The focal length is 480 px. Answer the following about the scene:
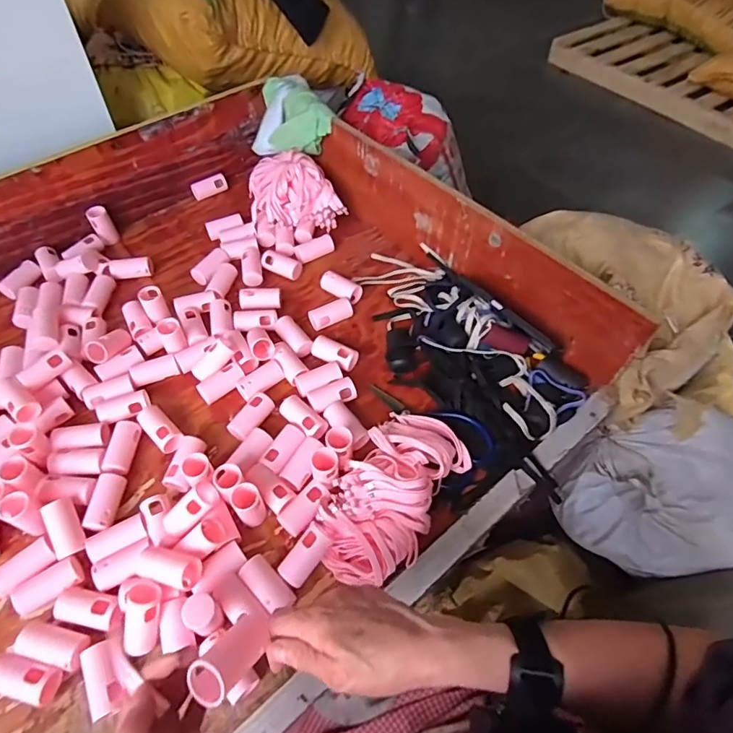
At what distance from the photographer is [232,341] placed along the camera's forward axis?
67.8 centimetres

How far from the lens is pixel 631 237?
726 millimetres

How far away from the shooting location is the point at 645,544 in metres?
0.876

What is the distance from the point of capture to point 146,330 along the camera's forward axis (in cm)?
70.9

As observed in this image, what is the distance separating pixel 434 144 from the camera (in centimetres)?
93.5

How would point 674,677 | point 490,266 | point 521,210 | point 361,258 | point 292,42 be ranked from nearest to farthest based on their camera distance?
point 674,677 → point 490,266 → point 361,258 → point 292,42 → point 521,210

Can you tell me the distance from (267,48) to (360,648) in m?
1.098

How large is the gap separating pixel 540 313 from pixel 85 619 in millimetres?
656

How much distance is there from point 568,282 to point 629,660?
1.355ft

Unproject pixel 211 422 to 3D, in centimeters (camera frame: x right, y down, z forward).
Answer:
(-21.1, 7.5, 64.4)

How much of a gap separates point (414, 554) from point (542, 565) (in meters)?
0.708

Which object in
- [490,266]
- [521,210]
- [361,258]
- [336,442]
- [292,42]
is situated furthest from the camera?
[521,210]

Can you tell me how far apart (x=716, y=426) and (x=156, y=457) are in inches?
37.92

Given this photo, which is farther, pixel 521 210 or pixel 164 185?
pixel 521 210

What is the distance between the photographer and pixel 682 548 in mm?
869

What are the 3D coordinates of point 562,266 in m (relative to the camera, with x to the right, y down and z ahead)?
(0.239, -0.123, 0.602)

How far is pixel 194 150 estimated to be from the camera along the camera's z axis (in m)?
0.878

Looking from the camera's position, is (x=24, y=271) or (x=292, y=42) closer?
(x=24, y=271)

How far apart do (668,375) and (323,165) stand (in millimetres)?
657

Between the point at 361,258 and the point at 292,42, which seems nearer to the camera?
the point at 361,258

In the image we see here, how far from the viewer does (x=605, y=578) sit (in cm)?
111.3

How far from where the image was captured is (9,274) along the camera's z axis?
0.753 metres

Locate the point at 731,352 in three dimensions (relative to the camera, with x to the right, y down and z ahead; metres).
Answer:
(0.764, -0.032, 1.054)
